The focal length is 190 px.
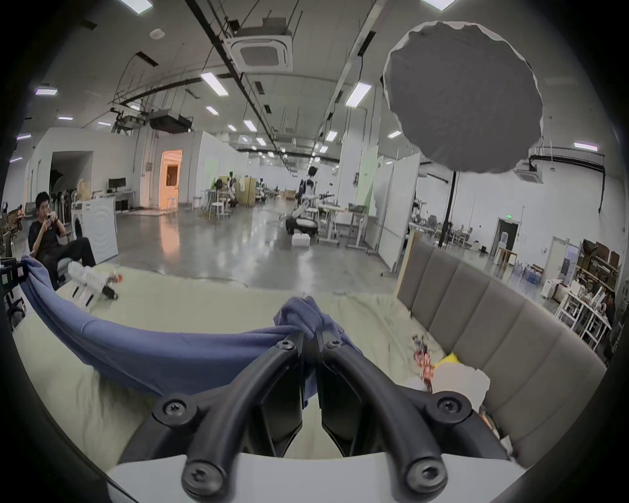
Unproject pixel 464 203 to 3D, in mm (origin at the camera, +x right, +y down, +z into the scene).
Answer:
(5952, -1934, 5670)

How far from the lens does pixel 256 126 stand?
19.454 ft

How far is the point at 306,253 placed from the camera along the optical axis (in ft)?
9.85

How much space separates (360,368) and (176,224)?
4.98m

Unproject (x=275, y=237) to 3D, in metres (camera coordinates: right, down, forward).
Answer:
(-0.786, -0.301, 3.681)

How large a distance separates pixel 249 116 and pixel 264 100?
2.835ft

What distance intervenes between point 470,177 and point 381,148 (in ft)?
12.38

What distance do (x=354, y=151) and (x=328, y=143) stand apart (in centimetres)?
179.5

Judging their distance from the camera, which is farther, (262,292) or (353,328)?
(262,292)

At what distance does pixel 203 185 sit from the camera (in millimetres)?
5593

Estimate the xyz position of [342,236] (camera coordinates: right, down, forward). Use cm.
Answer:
(64.8, -36.2, 436.1)

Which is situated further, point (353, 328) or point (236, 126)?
point (236, 126)

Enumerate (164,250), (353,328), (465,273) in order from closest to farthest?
(465,273), (353,328), (164,250)

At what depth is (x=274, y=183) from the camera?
6.41 m

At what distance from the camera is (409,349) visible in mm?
570

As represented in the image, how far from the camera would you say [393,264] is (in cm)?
249.6

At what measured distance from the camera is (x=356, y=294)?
0.93m

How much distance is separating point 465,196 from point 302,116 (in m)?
7.11

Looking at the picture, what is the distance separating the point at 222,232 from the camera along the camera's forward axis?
3566 millimetres

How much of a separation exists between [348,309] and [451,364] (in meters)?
0.50

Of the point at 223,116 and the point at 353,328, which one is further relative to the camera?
the point at 223,116

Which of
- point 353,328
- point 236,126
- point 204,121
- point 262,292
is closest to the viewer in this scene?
point 353,328

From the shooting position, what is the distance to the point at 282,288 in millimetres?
1881
